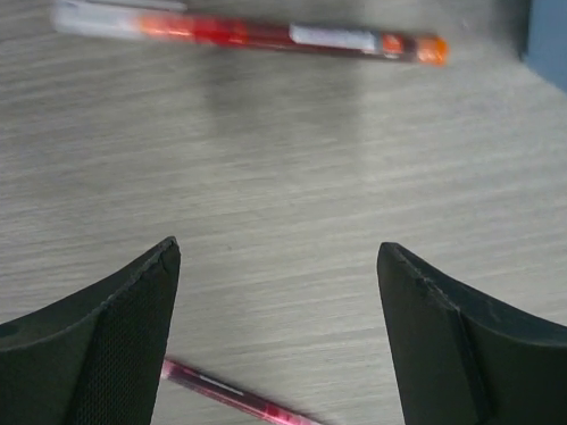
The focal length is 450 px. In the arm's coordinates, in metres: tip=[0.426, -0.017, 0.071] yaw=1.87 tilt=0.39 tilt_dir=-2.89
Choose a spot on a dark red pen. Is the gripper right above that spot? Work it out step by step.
Dark red pen: at (176, 372)
Spot straight below the gripper: (281, 175)
Offset right in the image ≈ -0.061 m
Offset up in the image ≈ -0.124 m
Image right, in the arm's axes = (cos(yaw), sin(yaw)) = (cos(1.87), sin(1.87)) = (-0.295, 0.956)
Image up, in the arm's axes = (-sin(yaw), cos(yaw)) = (-0.956, -0.295)
Move = offset right · image right + offset up · image up = -0.061 · (-0.295, 0.956) + (-0.124) · (-0.956, -0.295) = (0.137, -0.022) m
Goal = tip + move = (0.426, -0.017) + (0.137, -0.022) = (0.563, -0.039) m
Distance to move = √(0.137² + (-0.022)²) = 0.139 m
Lined up (within 0.02 m)? 0.139 ≥ 0.02, so no
